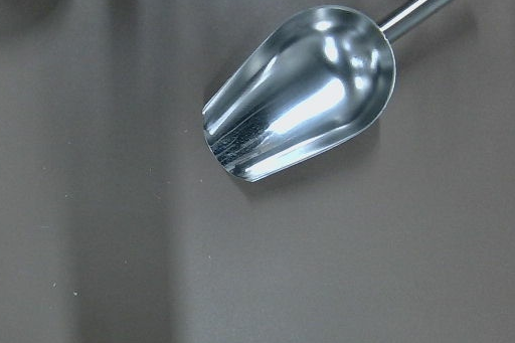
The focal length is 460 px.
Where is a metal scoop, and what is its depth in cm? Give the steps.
Pixel: (316, 84)
Edge pixels: (313, 8), (392, 90)
Span in pixels = √((392 - 313)² + (90 - 8)²) = 114 px
True span ≈ 8.1 cm
Depth = focal length × true span / span in pixels = 460 × 8.1 / 114 = 32.7 cm
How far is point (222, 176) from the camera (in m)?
0.38
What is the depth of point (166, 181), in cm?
38.5
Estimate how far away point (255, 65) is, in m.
0.35
